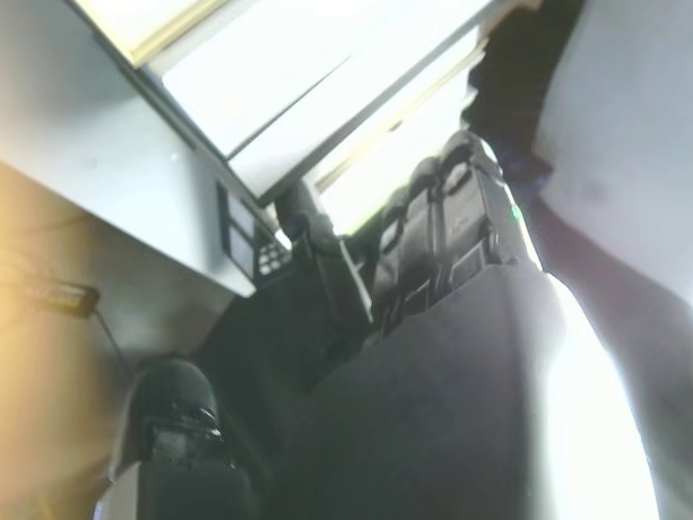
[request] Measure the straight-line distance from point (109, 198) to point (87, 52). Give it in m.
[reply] 0.152
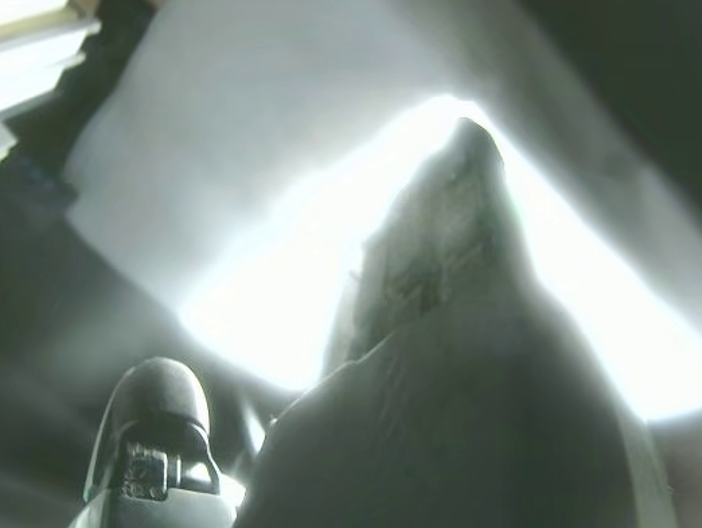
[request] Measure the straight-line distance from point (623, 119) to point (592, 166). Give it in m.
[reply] 0.068
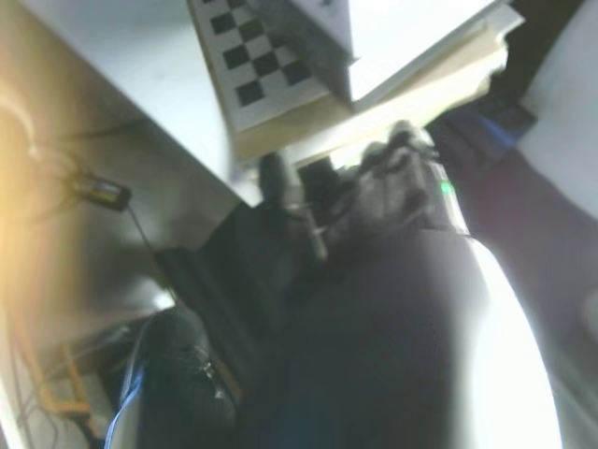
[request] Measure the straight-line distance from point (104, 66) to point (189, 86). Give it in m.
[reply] 0.099
